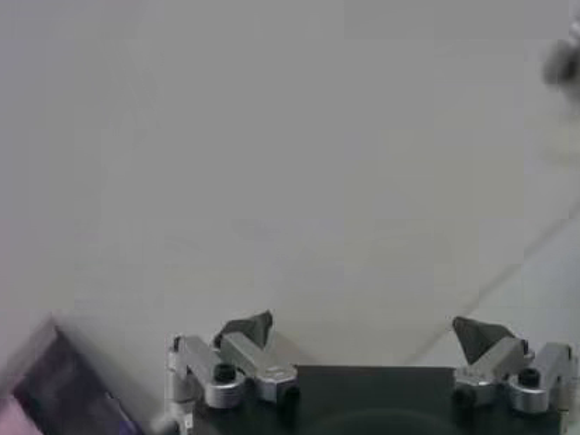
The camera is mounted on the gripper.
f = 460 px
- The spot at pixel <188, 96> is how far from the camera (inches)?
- 26.1 inches
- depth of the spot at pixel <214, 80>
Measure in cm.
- 65.0 centimetres
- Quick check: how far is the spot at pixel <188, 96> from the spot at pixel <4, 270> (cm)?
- 41.6 centimetres
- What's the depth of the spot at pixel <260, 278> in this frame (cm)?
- 70.2 centimetres
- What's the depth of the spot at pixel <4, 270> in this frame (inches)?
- 30.9 inches
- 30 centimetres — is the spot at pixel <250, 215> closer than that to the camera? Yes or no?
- no
